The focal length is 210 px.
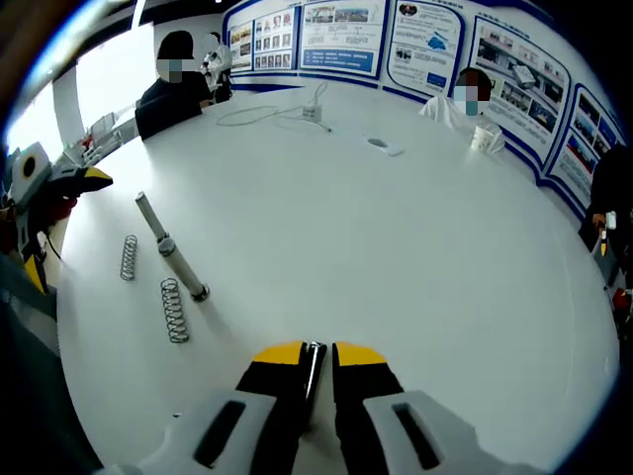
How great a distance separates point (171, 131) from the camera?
42.3cm

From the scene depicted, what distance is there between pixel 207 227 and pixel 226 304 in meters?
0.090

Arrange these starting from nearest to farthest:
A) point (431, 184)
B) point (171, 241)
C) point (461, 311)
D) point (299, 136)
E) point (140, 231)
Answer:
point (171, 241) → point (461, 311) → point (140, 231) → point (431, 184) → point (299, 136)

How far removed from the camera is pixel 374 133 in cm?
39.6

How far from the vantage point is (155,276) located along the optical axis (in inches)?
5.69

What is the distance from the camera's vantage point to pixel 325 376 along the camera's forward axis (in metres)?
0.112

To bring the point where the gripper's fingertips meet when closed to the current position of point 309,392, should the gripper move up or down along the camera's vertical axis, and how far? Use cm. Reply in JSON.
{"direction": "down", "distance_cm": 2.6}

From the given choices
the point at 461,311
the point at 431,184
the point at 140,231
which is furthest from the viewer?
the point at 431,184

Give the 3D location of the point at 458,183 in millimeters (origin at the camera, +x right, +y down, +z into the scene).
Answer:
(240, -105, 293)

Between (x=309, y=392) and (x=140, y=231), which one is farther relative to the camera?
(x=140, y=231)

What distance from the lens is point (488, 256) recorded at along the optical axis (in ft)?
0.616

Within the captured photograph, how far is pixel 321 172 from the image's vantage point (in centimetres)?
26.1

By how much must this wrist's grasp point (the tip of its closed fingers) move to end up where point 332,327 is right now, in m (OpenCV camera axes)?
(0.005, -0.005, 0.010)

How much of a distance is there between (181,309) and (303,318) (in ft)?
0.315

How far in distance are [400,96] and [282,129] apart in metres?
1.909

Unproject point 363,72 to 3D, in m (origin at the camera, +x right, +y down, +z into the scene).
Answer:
(0.456, -1.805, 1.609)

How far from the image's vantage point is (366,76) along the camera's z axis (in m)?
1.625

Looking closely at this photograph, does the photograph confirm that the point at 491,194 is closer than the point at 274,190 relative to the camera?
No

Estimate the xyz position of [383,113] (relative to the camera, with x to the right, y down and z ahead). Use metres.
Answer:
(0.205, -0.426, 0.560)

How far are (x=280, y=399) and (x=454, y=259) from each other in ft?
0.656

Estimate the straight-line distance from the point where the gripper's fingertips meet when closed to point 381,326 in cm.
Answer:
4.1

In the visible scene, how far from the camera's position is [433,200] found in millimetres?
246

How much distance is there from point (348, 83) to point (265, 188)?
2372 mm

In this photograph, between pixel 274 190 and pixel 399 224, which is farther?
pixel 274 190

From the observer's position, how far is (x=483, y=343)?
0.122 meters

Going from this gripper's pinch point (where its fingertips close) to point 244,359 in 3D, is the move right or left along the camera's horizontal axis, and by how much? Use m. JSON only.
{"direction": "left", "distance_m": 0.053}

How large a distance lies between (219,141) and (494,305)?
0.489 m
